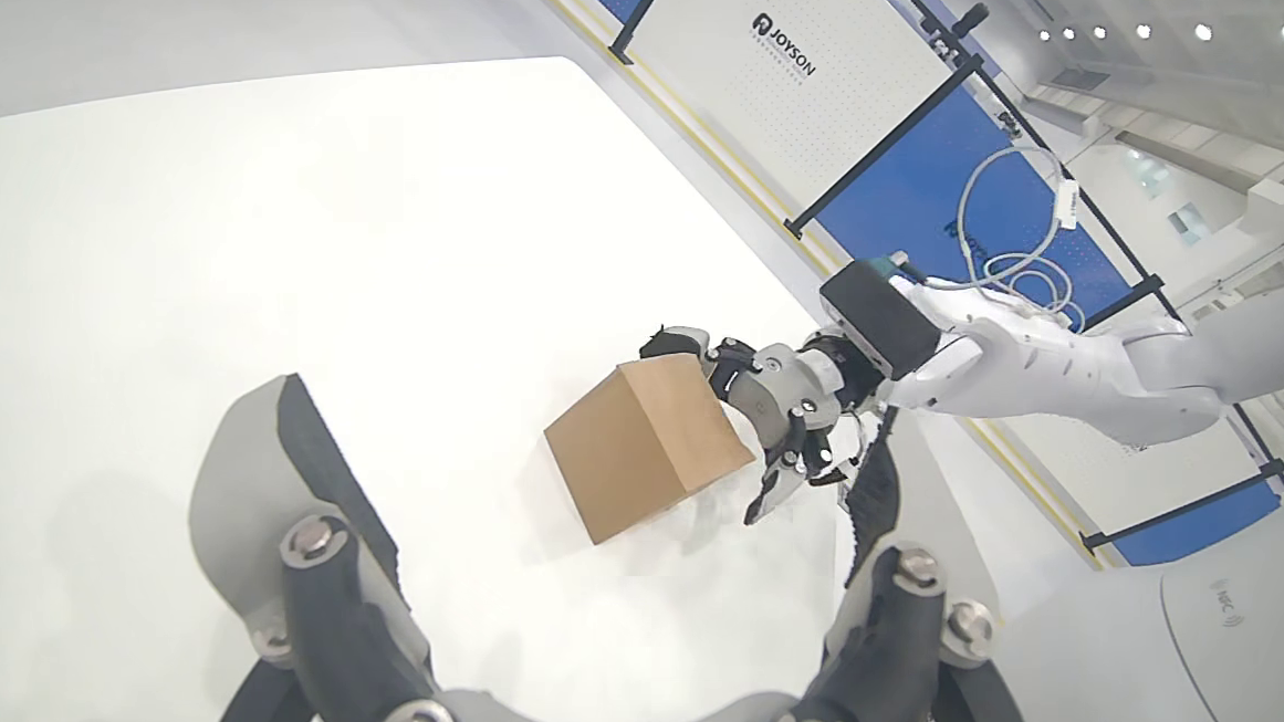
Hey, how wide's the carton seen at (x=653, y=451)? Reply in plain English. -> Width-wise, the carton seen at (x=653, y=451) comes in at 10.5 centimeters.
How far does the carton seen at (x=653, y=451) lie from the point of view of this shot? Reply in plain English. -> The estimated depth of the carton seen at (x=653, y=451) from the camera is 28.6 centimeters.
